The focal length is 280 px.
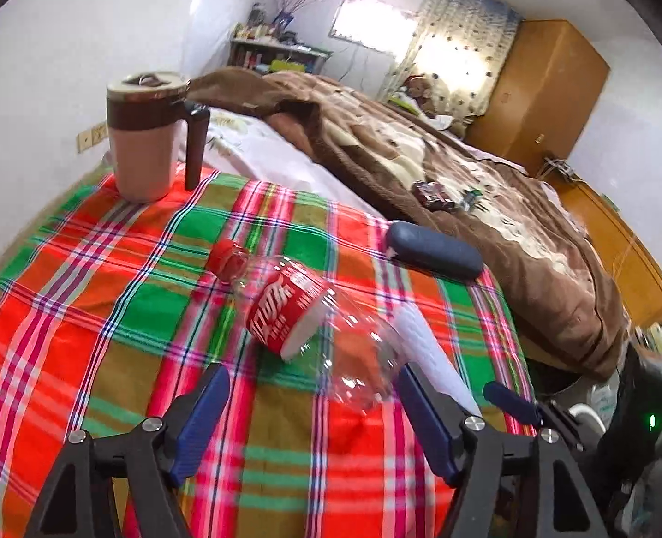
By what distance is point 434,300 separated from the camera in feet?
0.940

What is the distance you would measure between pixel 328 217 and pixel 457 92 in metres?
2.520

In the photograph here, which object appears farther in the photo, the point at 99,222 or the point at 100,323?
the point at 99,222

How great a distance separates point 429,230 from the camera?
1.102ft

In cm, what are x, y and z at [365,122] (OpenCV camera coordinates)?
(12.1, -49.9, 86.7)

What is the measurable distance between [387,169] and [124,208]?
22.63 inches

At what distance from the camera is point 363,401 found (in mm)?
183

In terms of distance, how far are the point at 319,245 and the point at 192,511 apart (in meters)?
0.249

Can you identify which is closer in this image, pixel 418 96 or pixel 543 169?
pixel 543 169

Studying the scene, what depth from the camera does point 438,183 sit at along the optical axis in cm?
75.3

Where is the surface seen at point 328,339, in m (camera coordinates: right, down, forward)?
(-0.002, 0.053, 0.211)

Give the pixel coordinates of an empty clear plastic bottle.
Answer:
(301,314)

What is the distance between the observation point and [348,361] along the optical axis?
20.3 cm

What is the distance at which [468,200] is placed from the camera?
0.712m

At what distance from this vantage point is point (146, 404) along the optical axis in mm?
130

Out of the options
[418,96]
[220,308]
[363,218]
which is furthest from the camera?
[418,96]

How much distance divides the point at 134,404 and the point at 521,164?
2.287 metres

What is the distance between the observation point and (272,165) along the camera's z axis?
514 mm
